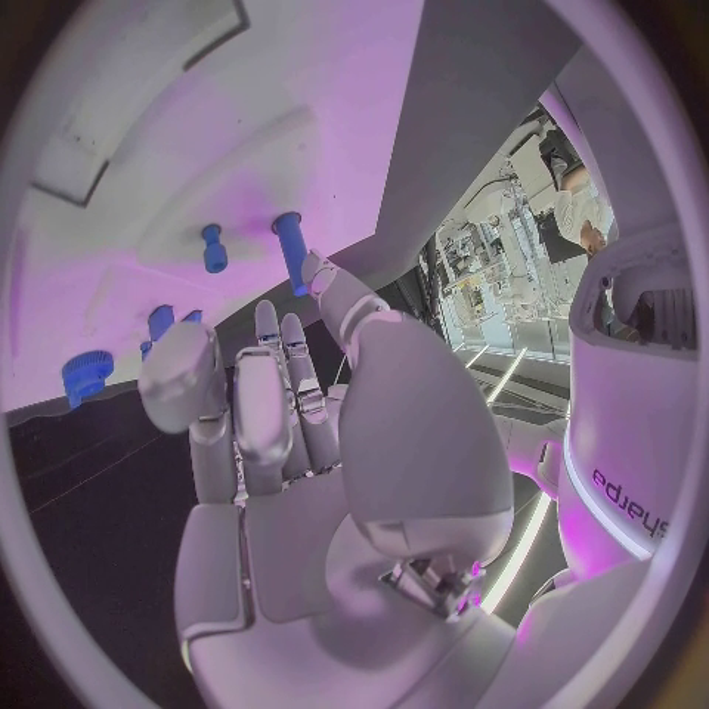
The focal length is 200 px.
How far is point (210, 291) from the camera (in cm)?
15.3
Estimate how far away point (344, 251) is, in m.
0.244
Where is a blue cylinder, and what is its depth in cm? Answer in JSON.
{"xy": [288, 232], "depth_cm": 11.9}
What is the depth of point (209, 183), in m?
0.068
